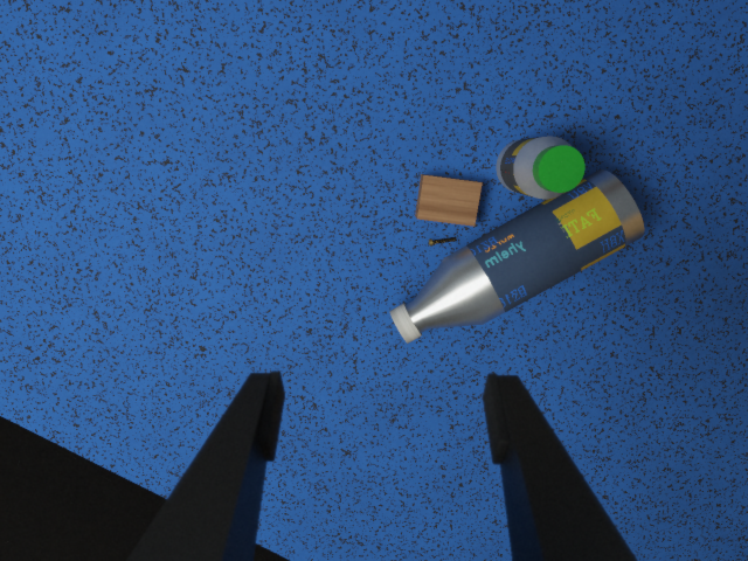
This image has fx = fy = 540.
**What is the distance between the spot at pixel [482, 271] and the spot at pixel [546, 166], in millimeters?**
Around 89 mm.

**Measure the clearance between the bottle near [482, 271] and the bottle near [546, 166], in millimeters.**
Around 6 mm.

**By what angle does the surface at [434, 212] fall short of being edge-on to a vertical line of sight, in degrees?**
Around 90°.

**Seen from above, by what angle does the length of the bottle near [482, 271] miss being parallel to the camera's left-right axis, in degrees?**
Around 30°.

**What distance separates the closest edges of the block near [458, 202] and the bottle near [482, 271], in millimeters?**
Around 10 mm.

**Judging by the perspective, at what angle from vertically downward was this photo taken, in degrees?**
Around 13°.

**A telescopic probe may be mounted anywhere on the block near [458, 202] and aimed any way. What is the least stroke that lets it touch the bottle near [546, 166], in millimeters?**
Around 17 mm.

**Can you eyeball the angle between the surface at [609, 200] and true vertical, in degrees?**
Around 62°.

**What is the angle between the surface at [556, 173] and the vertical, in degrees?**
Around 90°.

